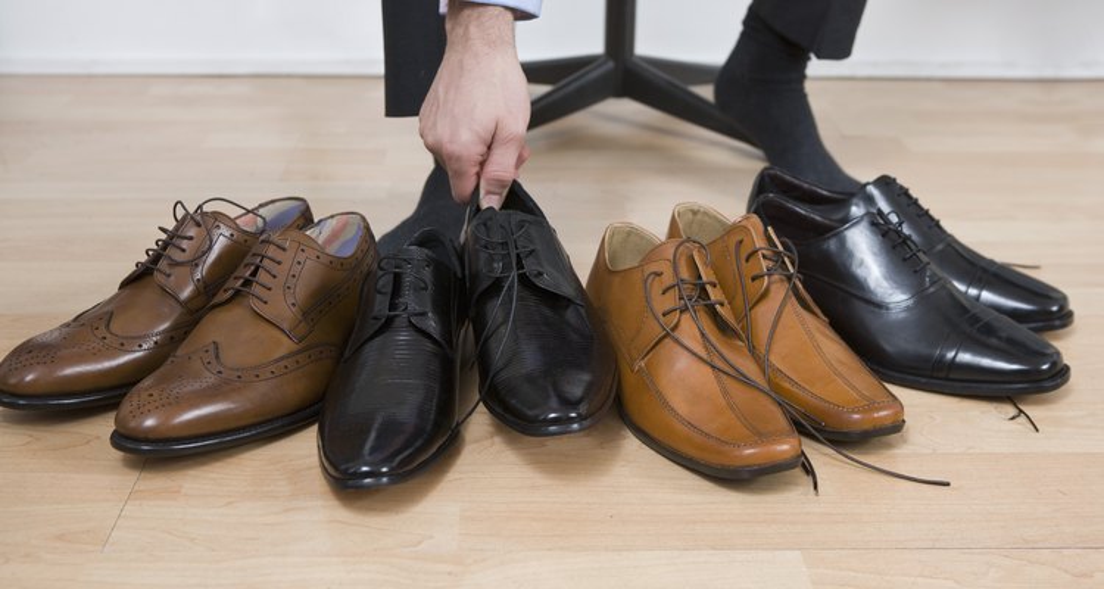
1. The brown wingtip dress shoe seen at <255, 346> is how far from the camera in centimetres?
99.9
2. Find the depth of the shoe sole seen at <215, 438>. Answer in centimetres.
97.0
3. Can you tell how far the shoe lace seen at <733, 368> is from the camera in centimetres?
98.2
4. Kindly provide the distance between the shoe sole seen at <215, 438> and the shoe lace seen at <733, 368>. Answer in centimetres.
37.2
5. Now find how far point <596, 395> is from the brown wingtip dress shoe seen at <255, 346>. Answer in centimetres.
25.2
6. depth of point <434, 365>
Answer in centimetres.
99.2
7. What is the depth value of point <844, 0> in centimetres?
140.1
